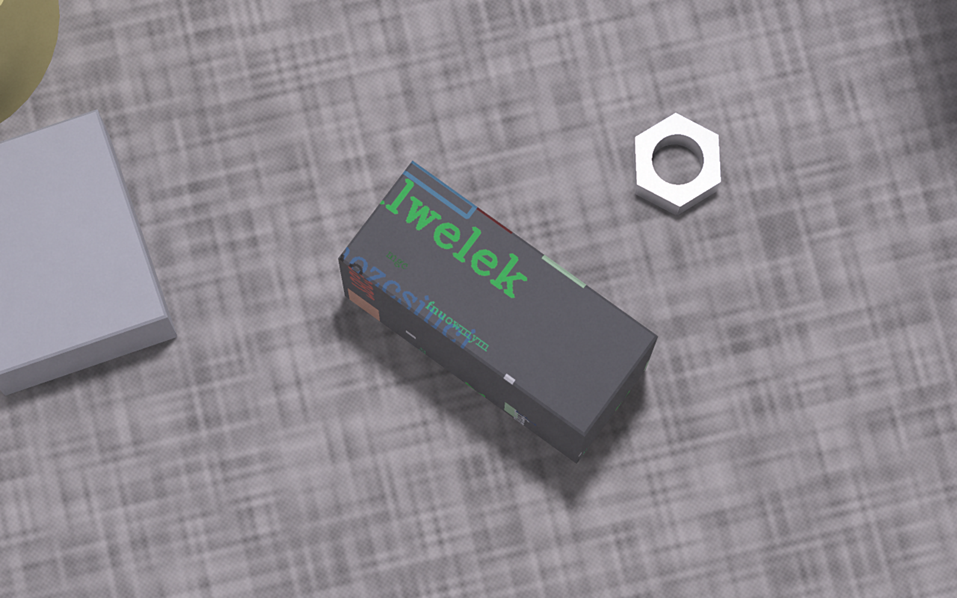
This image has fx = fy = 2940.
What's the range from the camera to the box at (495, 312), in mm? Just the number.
855
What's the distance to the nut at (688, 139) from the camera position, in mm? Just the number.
914
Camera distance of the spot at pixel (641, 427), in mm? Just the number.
907
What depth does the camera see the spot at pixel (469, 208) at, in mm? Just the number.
861
